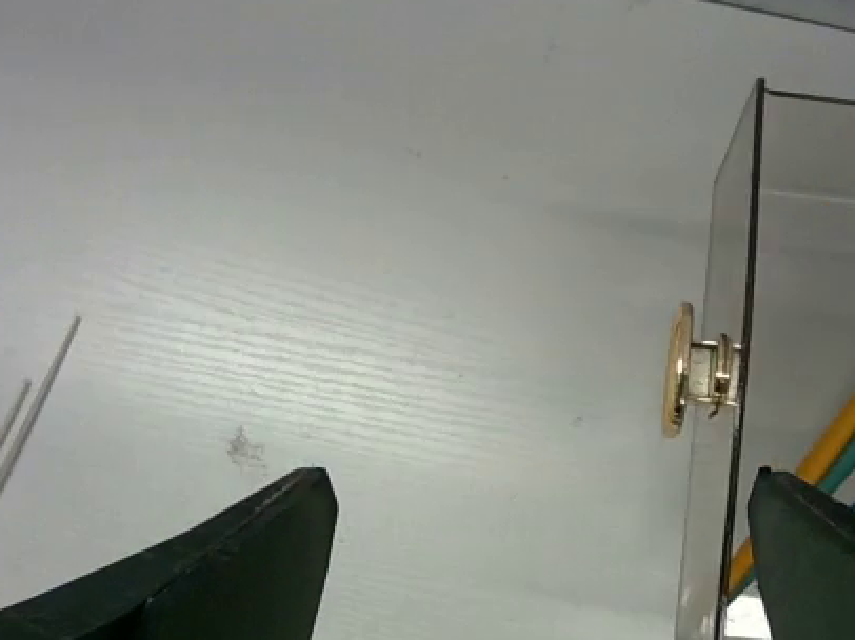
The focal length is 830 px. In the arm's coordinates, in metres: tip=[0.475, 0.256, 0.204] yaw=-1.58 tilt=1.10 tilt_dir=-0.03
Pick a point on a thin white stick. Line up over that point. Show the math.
Thin white stick: pixel (34, 411)
Spot straight below the gripper: (523, 539)
Error right in the image ~ -0.205 m
Error up in the image ~ 0.052 m
Image right, in the arm's axes = (cos(yaw), sin(yaw)) = (cos(-1.58), sin(-1.58)) = (-0.009, -1.000)
Image up, in the arm's axes = (-sin(yaw), cos(yaw)) = (1.000, -0.009)
Move = error right * image right + error up * image up = -0.205 * (-0.009, -1.000) + 0.052 * (1.000, -0.009) = (0.054, 0.205) m
Target = tip + move = (0.475, 0.256) + (0.054, 0.205) = (0.529, 0.461) m
Distance to move = sqrt(0.054**2 + 0.205**2) = 0.212 m
Already lined up (within 0.02 m)? 0.212 >= 0.02, so no
